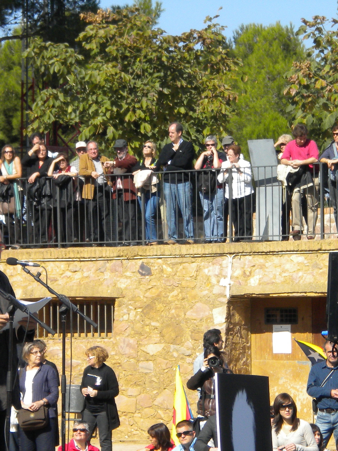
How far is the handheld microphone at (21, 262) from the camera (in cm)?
1240.0
